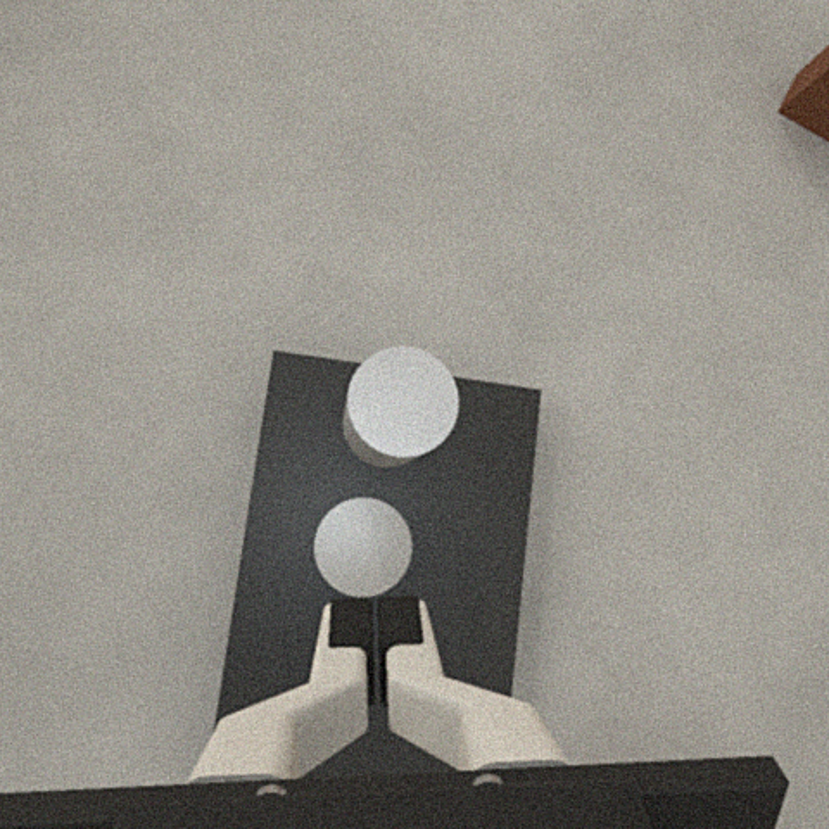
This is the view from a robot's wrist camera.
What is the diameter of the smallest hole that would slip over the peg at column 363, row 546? about 3.3 cm
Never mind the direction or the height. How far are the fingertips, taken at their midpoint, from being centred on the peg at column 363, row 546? about 1.4 cm
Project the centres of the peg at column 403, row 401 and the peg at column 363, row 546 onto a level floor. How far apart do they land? about 4.4 cm
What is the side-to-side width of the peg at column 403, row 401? about 3.1 cm
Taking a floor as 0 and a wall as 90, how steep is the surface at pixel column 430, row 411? about 0 deg
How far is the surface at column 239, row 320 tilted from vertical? about 90 deg
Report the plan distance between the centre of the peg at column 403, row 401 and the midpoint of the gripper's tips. about 5.8 cm
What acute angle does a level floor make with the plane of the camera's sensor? about 11 deg
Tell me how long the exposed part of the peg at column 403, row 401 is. about 5.6 cm
